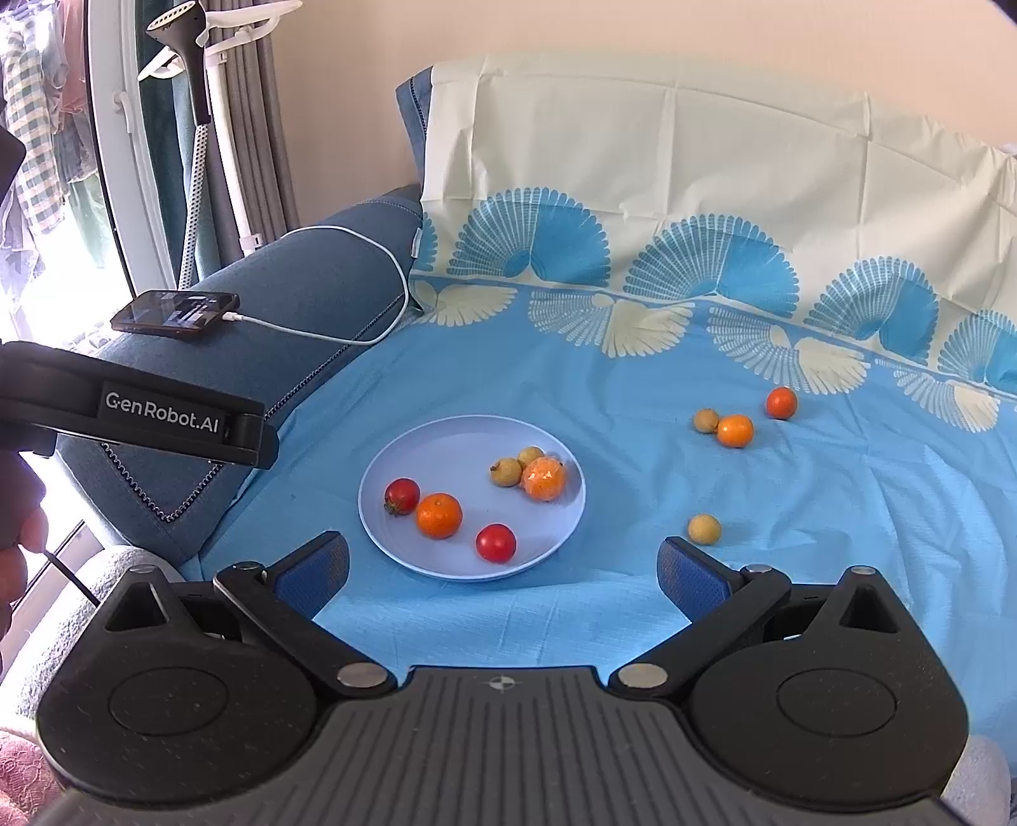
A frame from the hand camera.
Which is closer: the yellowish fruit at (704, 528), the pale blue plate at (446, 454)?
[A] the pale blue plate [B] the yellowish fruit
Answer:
B
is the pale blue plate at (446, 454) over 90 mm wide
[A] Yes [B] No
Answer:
A
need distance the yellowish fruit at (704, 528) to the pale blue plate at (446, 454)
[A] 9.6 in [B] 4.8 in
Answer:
A
